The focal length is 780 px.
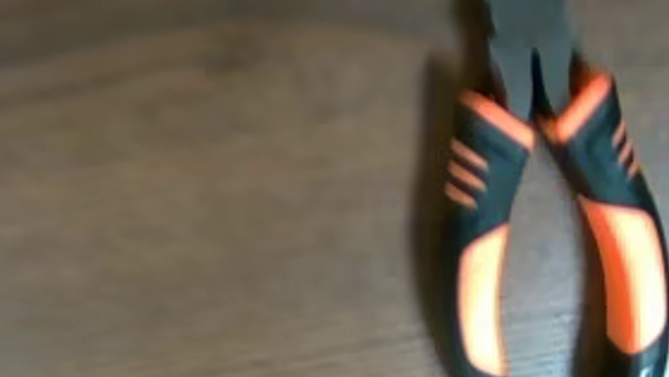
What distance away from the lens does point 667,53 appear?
0.590 ft

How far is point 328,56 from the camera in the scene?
0.178 m

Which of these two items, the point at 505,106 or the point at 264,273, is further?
the point at 264,273

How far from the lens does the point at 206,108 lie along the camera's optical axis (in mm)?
180

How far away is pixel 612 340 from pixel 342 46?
9.5 cm

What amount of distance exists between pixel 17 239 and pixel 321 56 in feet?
0.277

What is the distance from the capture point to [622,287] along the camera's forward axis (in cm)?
17.7

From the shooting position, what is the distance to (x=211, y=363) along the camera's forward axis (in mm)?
194

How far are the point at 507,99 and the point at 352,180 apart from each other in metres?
0.041

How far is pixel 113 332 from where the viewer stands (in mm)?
192

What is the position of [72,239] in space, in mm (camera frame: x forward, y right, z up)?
(186, -62, -13)

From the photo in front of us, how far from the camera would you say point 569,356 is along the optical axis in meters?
0.196

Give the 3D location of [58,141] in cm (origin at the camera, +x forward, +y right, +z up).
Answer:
(18.1, -6.3, 1.0)

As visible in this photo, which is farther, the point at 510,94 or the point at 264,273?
the point at 264,273

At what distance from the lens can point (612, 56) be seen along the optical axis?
7.08 inches

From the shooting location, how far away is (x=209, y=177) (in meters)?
0.184

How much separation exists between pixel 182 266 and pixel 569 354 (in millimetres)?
101

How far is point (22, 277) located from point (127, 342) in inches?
1.16

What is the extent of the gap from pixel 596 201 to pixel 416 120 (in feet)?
0.146

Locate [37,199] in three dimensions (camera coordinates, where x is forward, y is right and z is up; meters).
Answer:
(0.184, -0.070, -0.003)
